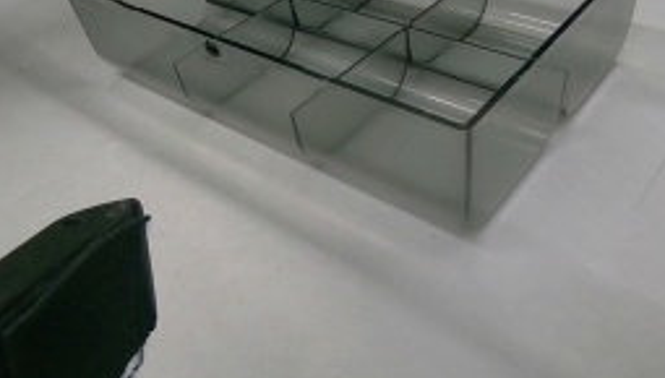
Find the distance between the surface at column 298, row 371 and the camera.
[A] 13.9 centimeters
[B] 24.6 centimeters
[A] 13.9 centimeters
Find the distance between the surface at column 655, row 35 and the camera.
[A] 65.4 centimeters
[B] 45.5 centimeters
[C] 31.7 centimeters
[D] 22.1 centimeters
[D] 22.1 centimeters
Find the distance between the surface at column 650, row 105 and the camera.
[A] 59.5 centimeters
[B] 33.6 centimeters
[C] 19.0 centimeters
[C] 19.0 centimeters
